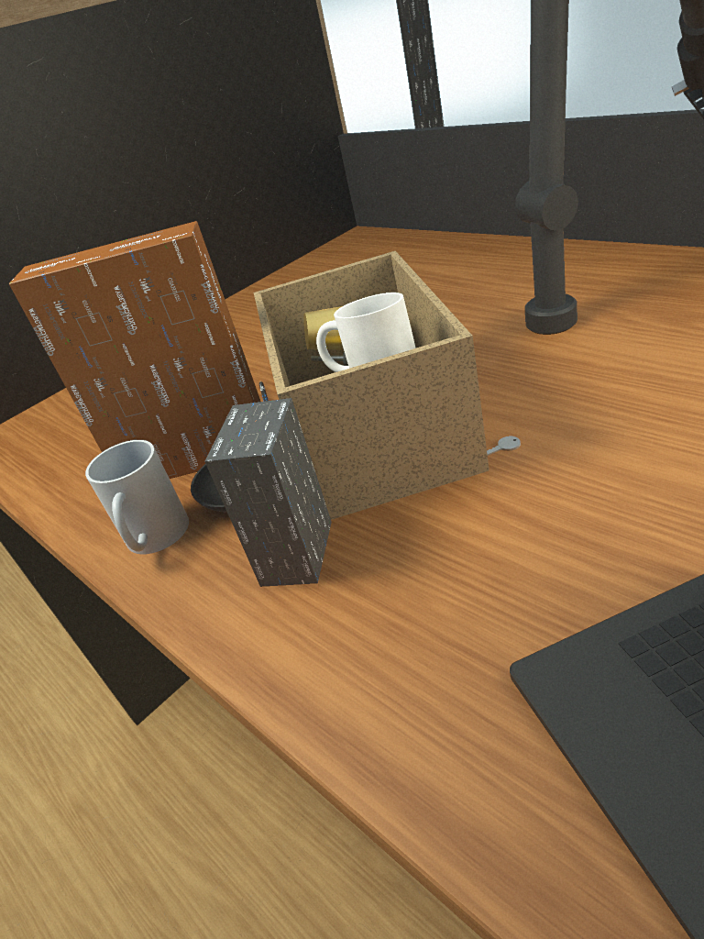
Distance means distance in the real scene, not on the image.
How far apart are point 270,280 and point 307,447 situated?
854mm

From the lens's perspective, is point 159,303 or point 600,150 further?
point 600,150

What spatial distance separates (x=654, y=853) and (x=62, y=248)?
3.847 ft

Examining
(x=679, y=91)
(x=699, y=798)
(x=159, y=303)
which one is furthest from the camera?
(x=679, y=91)

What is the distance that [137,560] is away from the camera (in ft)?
2.478

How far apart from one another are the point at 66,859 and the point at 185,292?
1.218m

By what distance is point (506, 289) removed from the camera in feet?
3.668

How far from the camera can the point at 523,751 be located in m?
0.480

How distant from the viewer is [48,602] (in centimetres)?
129.8

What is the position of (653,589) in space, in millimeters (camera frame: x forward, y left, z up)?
(567, -261, -103)

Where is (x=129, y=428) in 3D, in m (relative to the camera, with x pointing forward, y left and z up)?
(0.828, 0.281, 0.051)

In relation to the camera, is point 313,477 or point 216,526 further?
point 216,526

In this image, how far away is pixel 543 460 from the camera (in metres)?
0.737

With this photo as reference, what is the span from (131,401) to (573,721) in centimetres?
60.5

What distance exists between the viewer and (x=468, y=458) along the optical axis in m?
0.728

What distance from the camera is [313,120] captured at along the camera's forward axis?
55.88 inches

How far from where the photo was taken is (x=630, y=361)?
0.857 meters
